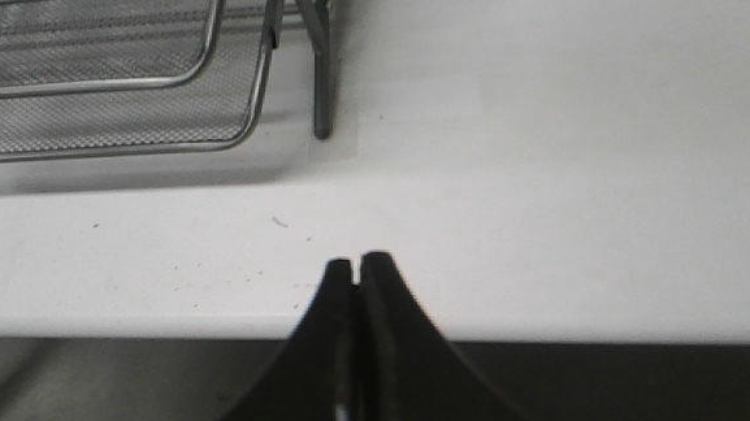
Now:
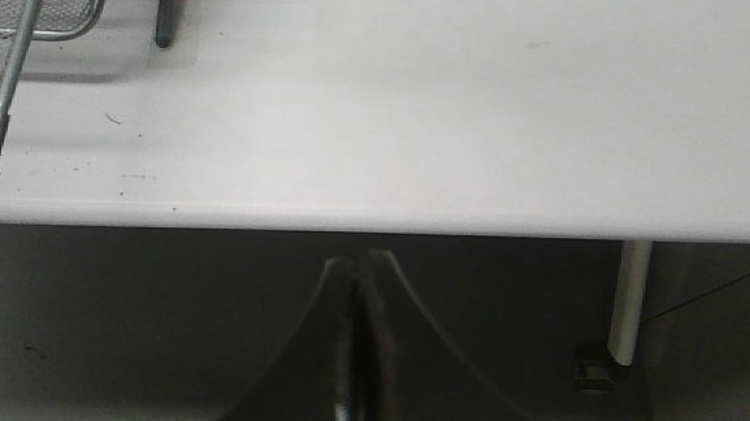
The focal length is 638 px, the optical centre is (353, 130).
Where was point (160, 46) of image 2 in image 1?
[319, 138]
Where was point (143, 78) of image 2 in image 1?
[306, 175]
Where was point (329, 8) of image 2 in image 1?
[496, 76]
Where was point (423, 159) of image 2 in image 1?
[633, 250]
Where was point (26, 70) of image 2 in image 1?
[193, 175]
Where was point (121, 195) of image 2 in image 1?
[294, 307]
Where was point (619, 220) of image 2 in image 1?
out of view
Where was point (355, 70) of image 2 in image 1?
[535, 146]
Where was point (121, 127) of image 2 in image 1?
[288, 231]
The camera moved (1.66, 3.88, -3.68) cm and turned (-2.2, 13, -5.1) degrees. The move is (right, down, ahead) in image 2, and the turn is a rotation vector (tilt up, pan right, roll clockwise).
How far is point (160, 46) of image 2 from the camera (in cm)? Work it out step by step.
Same point in image 1: (319, 138)
Lens distortion: small
Corrected for the turn = (319, 138) rotated by (2.2, -13, 5.1) degrees = (170, 103)
Parallax in y = 103 − 46 = 57 px
Pixels from centre = 103 − 130 = -27 px
Depth = (focal length × move down − pixels from centre × move ahead) ÷ parallax = (638 × 3.88 − (-27) × (-3.68)) ÷ 57 = (2475.44 − 99.36) ÷ 57 = 2376.08 ÷ 57 = 41.7 cm
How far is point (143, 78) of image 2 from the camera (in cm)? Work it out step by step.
Same point in image 1: (306, 175)
Lens distortion: small
Corrected for the turn = (306, 175) rotated by (2.2, -13, 5.1) degrees = (153, 141)
Parallax in y = 141 − 78 = 63 px
Pixels from centre = 141 − 130 = 11 px
Depth = (focal length × move down − pixels from centre × move ahead) ÷ parallax = (638 × 3.88 − 11 × (-3.68)) ÷ 63 = (2475.44 − (-40.48)) ÷ 63 = 2515.92 ÷ 63 = 39.9 cm
